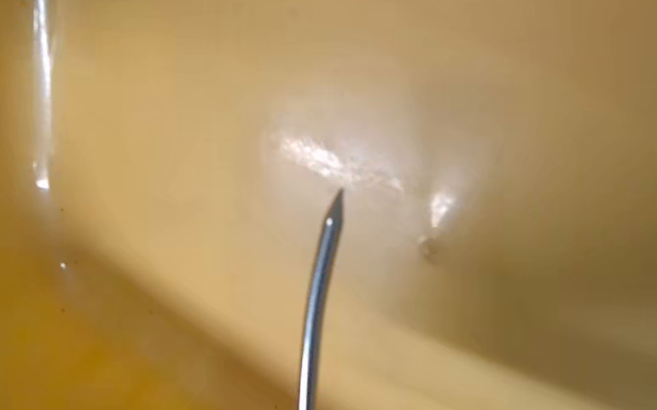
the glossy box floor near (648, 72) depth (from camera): 9.6 cm.
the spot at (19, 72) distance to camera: 14.2 cm.
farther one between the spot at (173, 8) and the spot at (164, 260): The spot at (164, 260).
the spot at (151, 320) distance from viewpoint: 16.2 cm.
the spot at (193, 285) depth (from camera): 15.3 cm.
